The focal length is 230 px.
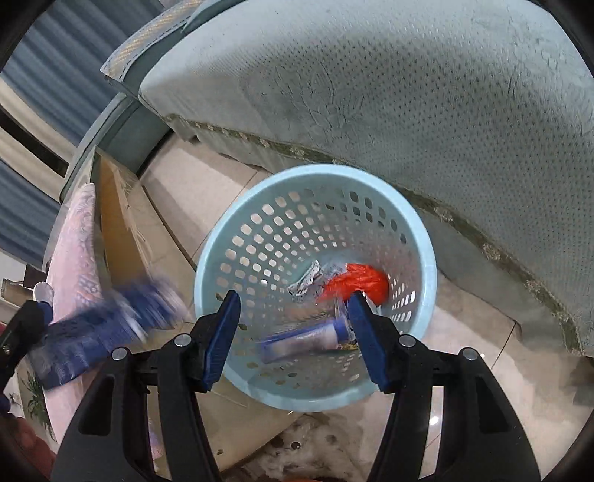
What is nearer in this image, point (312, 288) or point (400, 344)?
point (400, 344)

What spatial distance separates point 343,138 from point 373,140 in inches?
1.76

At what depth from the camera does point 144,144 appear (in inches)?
40.00

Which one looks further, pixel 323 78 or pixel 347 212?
pixel 347 212

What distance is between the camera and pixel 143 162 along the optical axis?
108.0 centimetres

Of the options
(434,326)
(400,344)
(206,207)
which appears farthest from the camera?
(206,207)

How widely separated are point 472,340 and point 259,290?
435 millimetres

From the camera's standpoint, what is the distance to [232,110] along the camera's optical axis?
35.2cm

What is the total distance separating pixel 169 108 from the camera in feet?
1.987

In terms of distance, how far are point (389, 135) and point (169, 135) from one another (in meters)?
1.389

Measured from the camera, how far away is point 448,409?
0.049 m

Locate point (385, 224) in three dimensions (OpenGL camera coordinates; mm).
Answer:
(107, 19, -261)

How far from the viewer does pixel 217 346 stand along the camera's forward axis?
0.078 metres

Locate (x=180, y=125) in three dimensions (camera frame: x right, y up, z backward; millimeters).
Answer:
(-475, 472, -770)

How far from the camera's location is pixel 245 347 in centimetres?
26.7

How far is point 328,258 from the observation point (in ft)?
1.318

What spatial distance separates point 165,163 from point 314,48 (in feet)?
3.701
